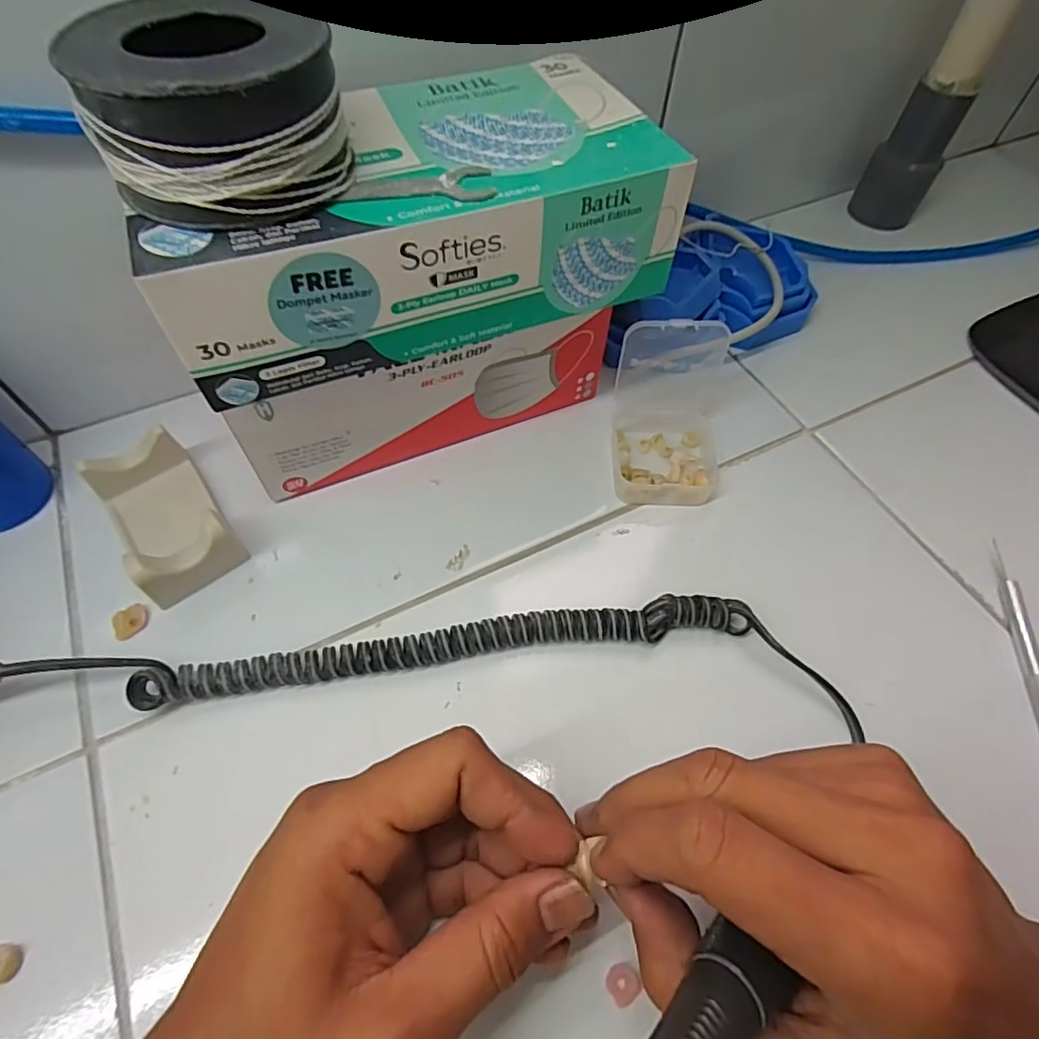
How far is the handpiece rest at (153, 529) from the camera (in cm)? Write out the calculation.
Opposite edges: (88, 460), (176, 604)
Physical size ≈ 8.5 cm
Apparent size = √((176 − 88)² + (604 − 460)²) = 169 px
Focal length ≈ 580 px
Distance from the camera = focal length × physical size / apparent size = 580 × 8.5 / 169 = 29.2 cm
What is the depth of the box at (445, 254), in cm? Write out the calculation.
Opposite edges: (141, 294), (686, 150)
Physical size ≈ 24.8 cm
Apparent size = √((686 − 141)² + (294 − 150)²) = 564 px
Distance from the camera = focal length × physical size / apparent size = 580 × 24.8 / 564 = 25.5 cm
